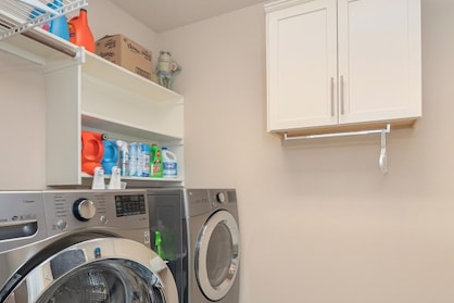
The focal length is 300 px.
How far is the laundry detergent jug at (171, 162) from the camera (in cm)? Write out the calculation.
Edges: (166, 147), (167, 177)
Actual size ~ 23.1 cm
Size in pixels = sqrt((167 - 166)**2 + (177 - 147)**2) = 30 px
Depth = focal length * actual size / size in pixels = 300 * 23.1 / 30 = 231.0 cm
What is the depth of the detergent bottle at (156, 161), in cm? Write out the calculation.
Edges: (156, 144), (156, 177)
Actual size ~ 24.3 cm
Size in pixels = 177 - 144 = 33 px
Depth = focal length * actual size / size in pixels = 300 * 24.3 / 33 = 220.9 cm
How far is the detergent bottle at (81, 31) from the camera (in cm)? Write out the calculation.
Edges: (81, 8), (93, 53)
Actual size ~ 25.0 cm
Size in pixels = sqrt((93 - 81)**2 + (53 - 8)**2) = 47 px
Depth = focal length * actual size / size in pixels = 300 * 25.0 / 47 = 159.6 cm
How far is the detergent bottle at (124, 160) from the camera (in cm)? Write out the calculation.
Edges: (122, 140), (124, 177)
Actual size ~ 23.1 cm
Size in pixels = sqrt((124 - 122)**2 + (177 - 140)**2) = 37 px
Depth = focal length * actual size / size in pixels = 300 * 23.1 / 37 = 187.3 cm
